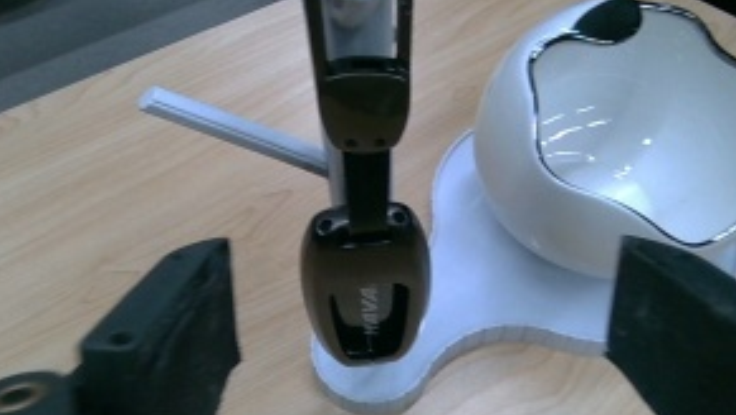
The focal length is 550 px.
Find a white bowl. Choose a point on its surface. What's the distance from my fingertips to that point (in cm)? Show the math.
Where the fingertips would meet: pixel (411, 277), depth ≈ 11.4 cm
White bowl: pixel (625, 120), depth ≈ 29.6 cm
Forward = object depth - fingertip depth = 29.6 - 11.4 = 18.2 cm
Right of the fingertips ≈ 13.2 cm
Down from the fingertips ≈ -7.3 cm
Straight-line distance = √(forward² + right² + down²) = √(18.2² + 13.2² + (-7.3)²) = 23.6 cm
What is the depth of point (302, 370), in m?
0.266
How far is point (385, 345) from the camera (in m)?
0.195
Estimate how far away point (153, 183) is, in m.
0.340
